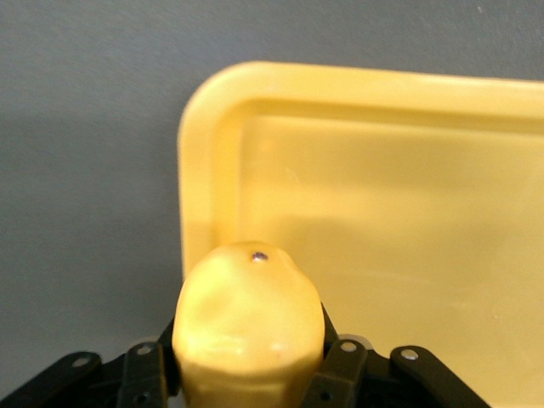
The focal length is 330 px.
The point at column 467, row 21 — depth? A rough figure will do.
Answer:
approx. 15 centimeters
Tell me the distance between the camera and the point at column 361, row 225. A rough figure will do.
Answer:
approx. 19 centimeters
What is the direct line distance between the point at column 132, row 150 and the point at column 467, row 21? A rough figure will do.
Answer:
approx. 18 centimeters
